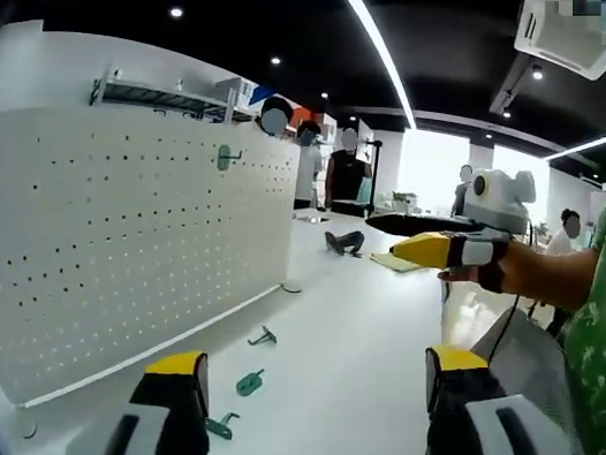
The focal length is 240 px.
[request] Give me the range from the camera to the point at (244, 293). (Unit: m) Reply in plain English.
[reply] The camera is 0.5 m from the point at (244, 293).
[request] which one is more distant the point at (202, 116) or the point at (436, 158)
Reply in plain English.
[reply] The point at (436, 158) sits farther back.
[request] Taking depth into account, what's the distance between the point at (244, 293) and the point at (436, 158) (m)? Reply in plain English.
[reply] Somewhere around 6.0 m.
[request] distance camera the point at (197, 73)
(Unit: m) Reply in plain English.
[reply] Looks like 2.5 m.
[request] When you look at this photo, can you tell me which of the two, the point at (430, 122) or the point at (336, 166), is positioned farther away from the camera that took it? Reply in plain English.
[reply] It would be the point at (430, 122).
